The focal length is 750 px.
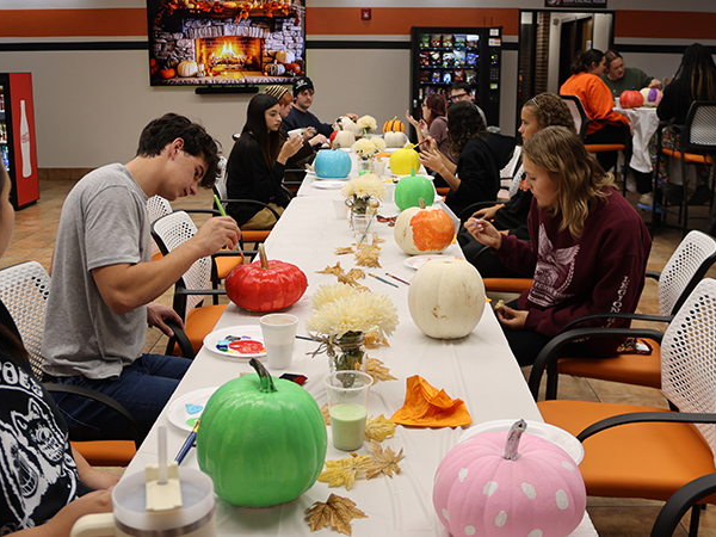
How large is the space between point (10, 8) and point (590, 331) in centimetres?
986

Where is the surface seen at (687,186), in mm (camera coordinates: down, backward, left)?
(-748, -6897, -3016)

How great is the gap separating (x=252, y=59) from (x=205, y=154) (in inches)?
315

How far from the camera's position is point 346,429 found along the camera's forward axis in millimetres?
1409

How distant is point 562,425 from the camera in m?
2.13

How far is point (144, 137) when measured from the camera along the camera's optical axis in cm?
231

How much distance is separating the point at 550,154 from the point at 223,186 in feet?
9.22

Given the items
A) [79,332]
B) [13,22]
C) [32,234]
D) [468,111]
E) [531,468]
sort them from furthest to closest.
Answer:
[13,22]
[32,234]
[468,111]
[79,332]
[531,468]

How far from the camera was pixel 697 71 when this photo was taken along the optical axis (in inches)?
265

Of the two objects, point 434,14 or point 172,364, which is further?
point 434,14

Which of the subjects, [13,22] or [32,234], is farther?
[13,22]

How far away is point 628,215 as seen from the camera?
97.8 inches

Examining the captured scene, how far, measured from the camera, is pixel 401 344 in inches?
79.4

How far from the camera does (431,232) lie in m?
2.86

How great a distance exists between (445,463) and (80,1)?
1012cm

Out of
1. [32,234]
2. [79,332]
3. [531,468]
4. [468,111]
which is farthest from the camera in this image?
[32,234]

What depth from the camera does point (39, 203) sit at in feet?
28.4

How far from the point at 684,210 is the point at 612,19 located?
4.45 metres

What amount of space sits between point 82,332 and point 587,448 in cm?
142

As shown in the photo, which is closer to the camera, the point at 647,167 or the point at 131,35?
the point at 647,167

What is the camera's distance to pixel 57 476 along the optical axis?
52.1 inches

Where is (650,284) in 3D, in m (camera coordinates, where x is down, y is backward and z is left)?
(0.12, -5.53, -2.15)

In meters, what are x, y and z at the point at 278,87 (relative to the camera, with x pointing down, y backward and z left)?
(-1.51, -6.23, 0.66)
